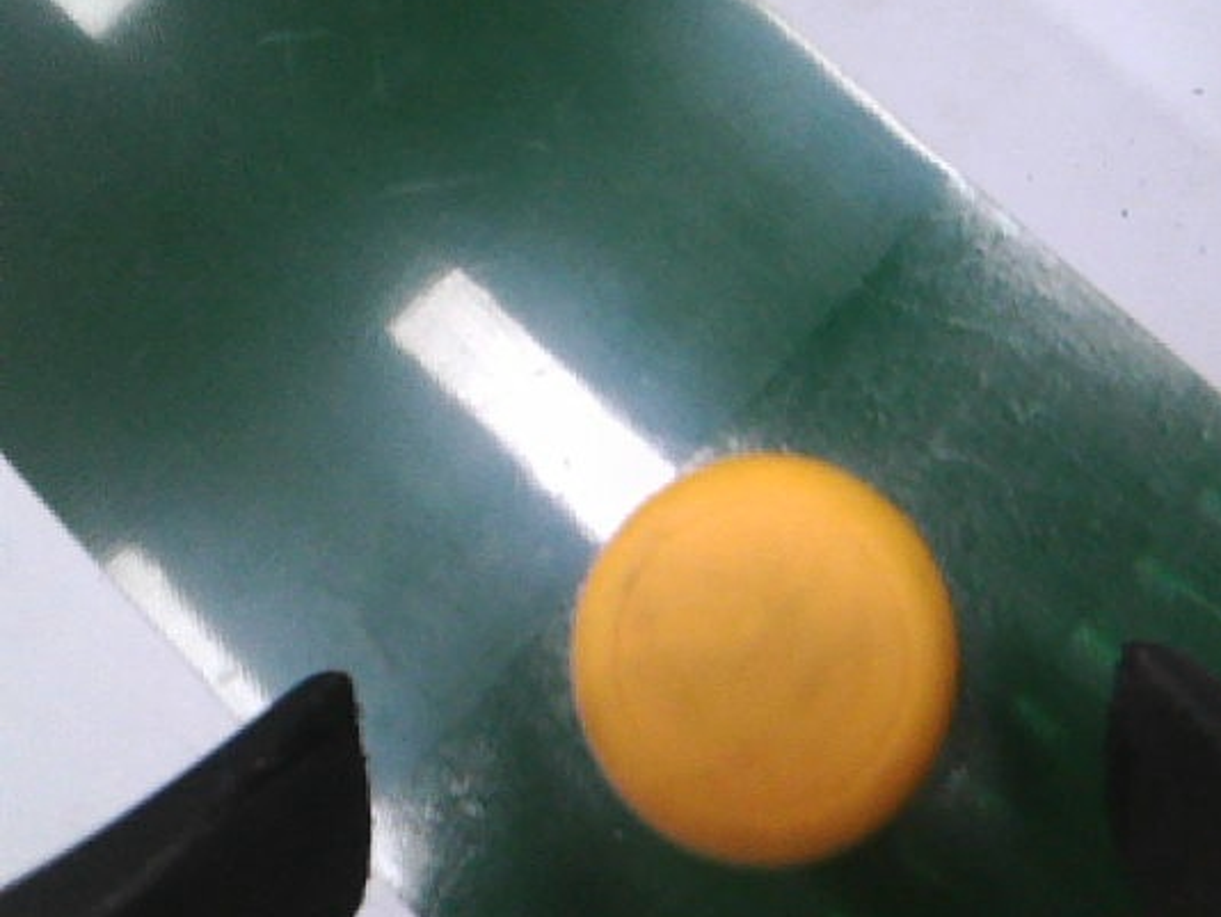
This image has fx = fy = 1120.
Measured from the camera, the yellow button is 0.12 m away.
The span of the yellow button from edge to edge is 0.04 m.
